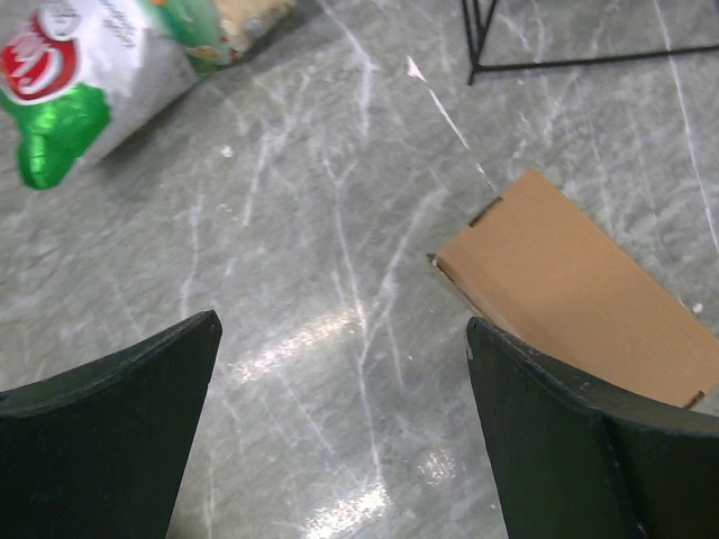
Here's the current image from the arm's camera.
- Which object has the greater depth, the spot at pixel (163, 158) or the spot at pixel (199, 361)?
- the spot at pixel (163, 158)
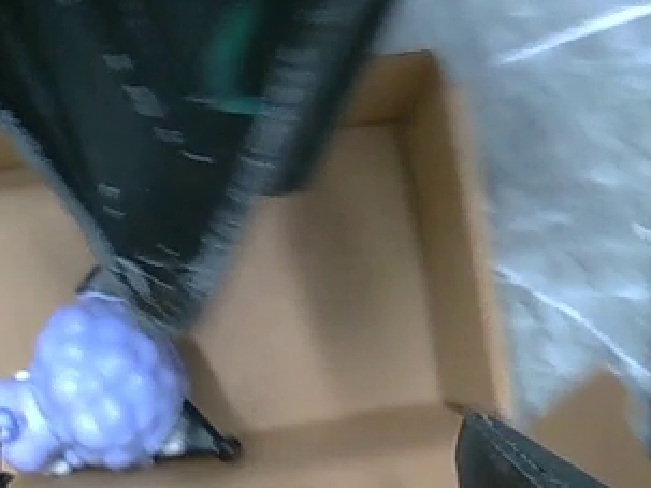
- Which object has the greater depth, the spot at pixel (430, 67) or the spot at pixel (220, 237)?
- the spot at pixel (430, 67)
